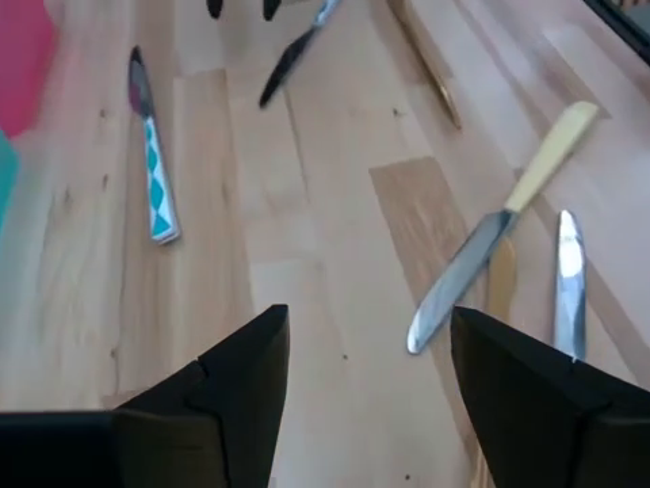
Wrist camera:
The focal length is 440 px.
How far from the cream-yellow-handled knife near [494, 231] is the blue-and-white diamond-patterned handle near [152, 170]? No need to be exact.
223 mm.
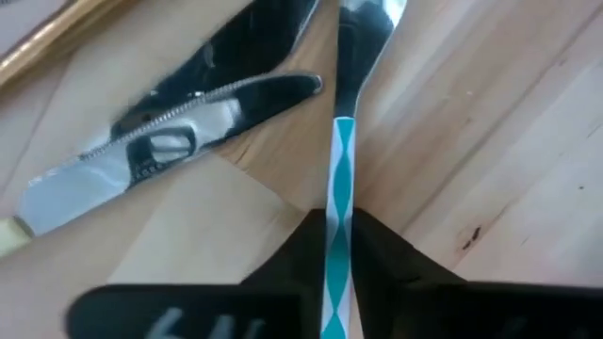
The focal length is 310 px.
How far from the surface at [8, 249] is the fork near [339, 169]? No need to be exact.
116 mm.
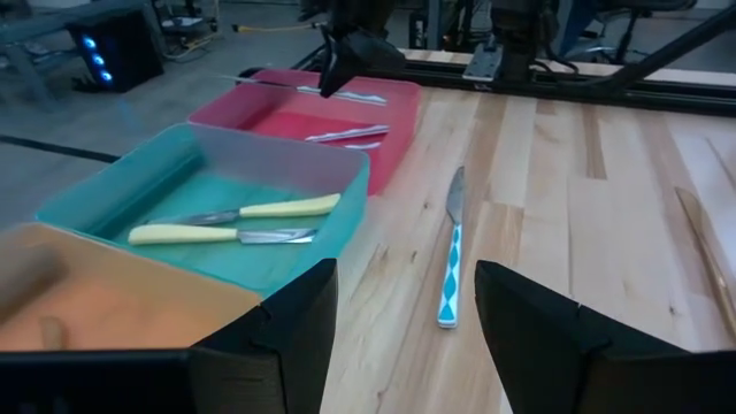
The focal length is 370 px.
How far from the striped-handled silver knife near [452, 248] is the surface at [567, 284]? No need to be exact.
102 mm.
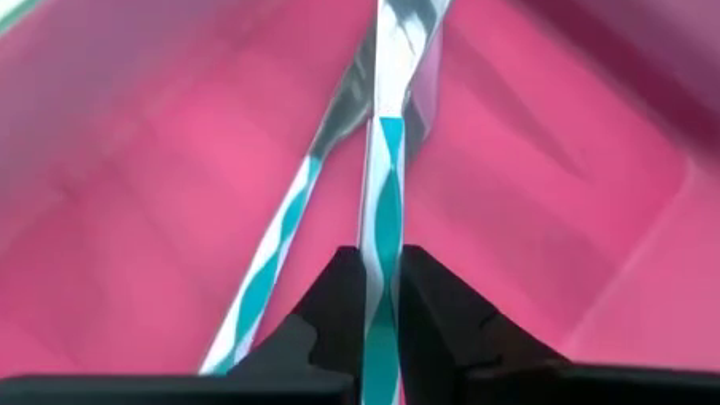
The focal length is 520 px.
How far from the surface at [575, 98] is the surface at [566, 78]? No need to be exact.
9 mm.
